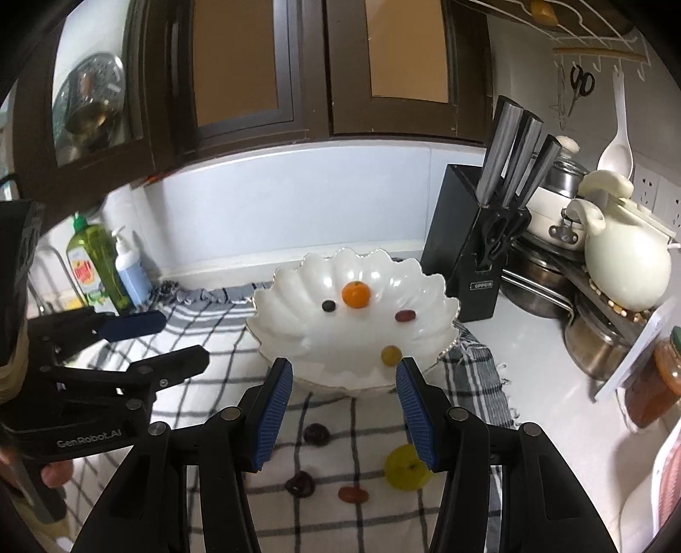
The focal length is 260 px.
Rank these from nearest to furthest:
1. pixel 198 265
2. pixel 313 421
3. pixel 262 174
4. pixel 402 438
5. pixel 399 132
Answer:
pixel 402 438, pixel 313 421, pixel 262 174, pixel 399 132, pixel 198 265

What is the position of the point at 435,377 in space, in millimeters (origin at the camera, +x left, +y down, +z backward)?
(-118, 110, -313)

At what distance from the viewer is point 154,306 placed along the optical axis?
0.444m

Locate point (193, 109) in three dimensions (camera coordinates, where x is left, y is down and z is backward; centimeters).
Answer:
(34.2, -41.8, -41.3)

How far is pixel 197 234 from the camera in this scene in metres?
0.450

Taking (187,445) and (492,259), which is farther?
(492,259)

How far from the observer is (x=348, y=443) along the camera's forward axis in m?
0.250

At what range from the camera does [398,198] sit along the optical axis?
45.8cm

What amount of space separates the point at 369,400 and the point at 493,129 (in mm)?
335

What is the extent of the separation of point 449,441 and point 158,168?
1.775ft

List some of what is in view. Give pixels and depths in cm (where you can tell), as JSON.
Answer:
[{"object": "black knife block", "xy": [473, 247], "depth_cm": 32.4}, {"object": "green fruit", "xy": [404, 468], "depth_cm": 19.0}, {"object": "cream teapot", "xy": [626, 260]}, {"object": "jar", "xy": [656, 383]}, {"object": "white scalloped bowl", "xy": [430, 298], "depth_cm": 37.9}]

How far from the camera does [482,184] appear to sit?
25.5 centimetres

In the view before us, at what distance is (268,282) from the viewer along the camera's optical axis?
19.52 inches

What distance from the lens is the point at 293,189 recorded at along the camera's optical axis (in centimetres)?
42.9

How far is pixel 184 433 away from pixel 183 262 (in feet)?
1.696

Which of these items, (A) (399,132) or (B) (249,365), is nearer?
(B) (249,365)

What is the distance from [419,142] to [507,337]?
1.263 feet

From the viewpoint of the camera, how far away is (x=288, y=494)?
20.1 centimetres
